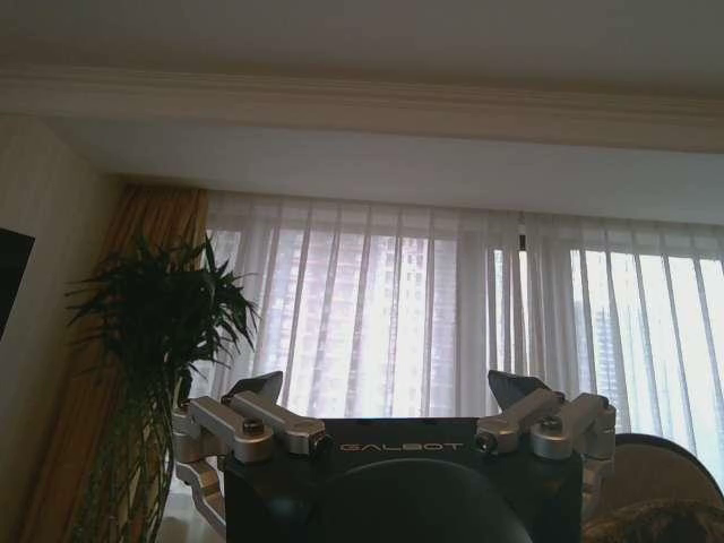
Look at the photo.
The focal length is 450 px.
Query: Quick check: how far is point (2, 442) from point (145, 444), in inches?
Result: roughly 30.8 in
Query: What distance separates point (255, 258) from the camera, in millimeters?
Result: roughly 2694 mm
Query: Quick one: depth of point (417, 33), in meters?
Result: roughly 1.694 m
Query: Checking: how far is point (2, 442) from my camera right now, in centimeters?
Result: roughly 198.6 cm
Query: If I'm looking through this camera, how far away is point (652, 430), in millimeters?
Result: roughly 2336 mm
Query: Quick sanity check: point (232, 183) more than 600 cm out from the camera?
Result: no
